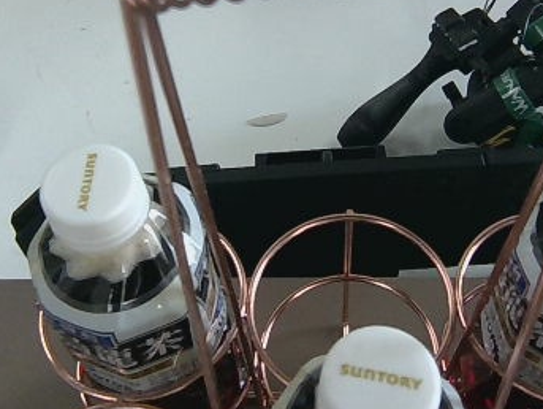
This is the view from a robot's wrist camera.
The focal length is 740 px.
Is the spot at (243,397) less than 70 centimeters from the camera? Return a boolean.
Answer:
True
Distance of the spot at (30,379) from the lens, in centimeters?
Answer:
The spot at (30,379) sits about 42.1 centimeters away.
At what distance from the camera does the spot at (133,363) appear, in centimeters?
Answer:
Somewhere near 26.8 centimeters.
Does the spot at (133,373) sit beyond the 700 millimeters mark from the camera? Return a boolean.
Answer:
False
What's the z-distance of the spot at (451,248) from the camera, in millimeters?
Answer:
498 millimeters.
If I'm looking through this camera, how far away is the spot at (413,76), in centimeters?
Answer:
Depth: 58.4 centimeters.
